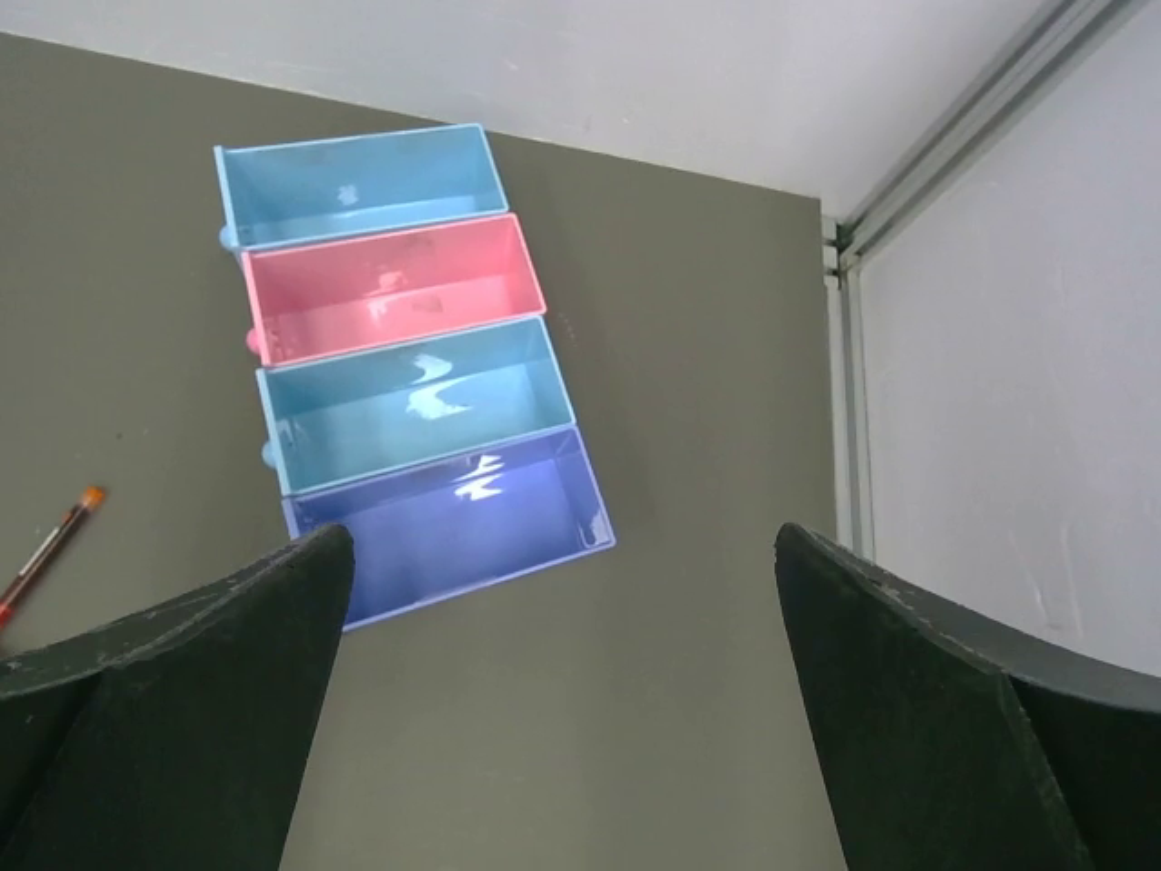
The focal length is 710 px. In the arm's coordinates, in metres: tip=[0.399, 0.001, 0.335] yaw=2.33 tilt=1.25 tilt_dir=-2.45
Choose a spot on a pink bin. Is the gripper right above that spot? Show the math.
Pink bin: pixel (352, 294)
Where the gripper would land: (469, 655)
Gap right in the picture ~ -0.094 m
Gap up in the picture ~ 0.232 m
Picture right, in the arm's axes = (cos(yaw), sin(yaw)) = (cos(2.33), sin(2.33)) = (-0.688, 0.725)
Picture up, in the arm's axes = (-sin(yaw), cos(yaw)) = (-0.725, -0.688)
Move = gap right * picture right + gap up * picture up = -0.094 * (-0.688, 0.725) + 0.232 * (-0.725, -0.688) = (-0.104, -0.228) m
Target = tip + move = (0.399, 0.001) + (-0.104, -0.228) = (0.295, -0.227) m
Distance to move = sqrt((-0.104)**2 + (-0.228)**2) = 0.251 m
Lined up (within 0.02 m)? 0.251 >= 0.02, so no
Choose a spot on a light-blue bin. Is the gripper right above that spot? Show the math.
Light-blue bin: pixel (323, 189)
Where the gripper would land: (469, 655)
Gap right in the picture ~ -0.120 m
Gap up in the picture ~ 0.300 m
Picture right, in the arm's axes = (cos(yaw), sin(yaw)) = (cos(2.33), sin(2.33)) = (-0.688, 0.725)
Picture up, in the arm's axes = (-sin(yaw), cos(yaw)) = (-0.725, -0.688)
Move = gap right * picture right + gap up * picture up = -0.120 * (-0.688, 0.725) + 0.300 * (-0.725, -0.688) = (-0.135, -0.293) m
Target = tip + move = (0.399, 0.001) + (-0.135, -0.293) = (0.264, -0.292) m
Distance to move = sqrt((-0.135)**2 + (-0.293)**2) = 0.323 m
Lined up (within 0.02 m)? 0.323 >= 0.02, so no
